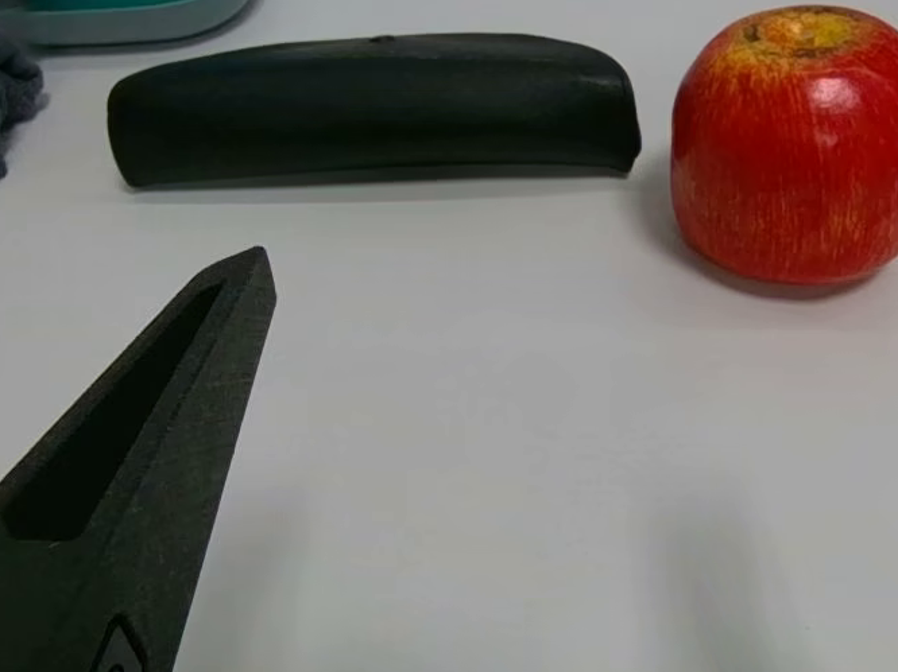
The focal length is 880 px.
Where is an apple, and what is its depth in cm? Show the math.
Location: (806, 146)
Edges: (801, 287), (814, 6)
Span in the image = √((814 − 801)² + (287 − 6)²) = 281 px
Physical span ≈ 8.0 cm
Distance from the camera = focal length × physical span ÷ span in the image = 880 × 8.0 ÷ 281 = 25.1 cm
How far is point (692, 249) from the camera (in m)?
0.29
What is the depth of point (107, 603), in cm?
7.1
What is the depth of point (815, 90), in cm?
22.9
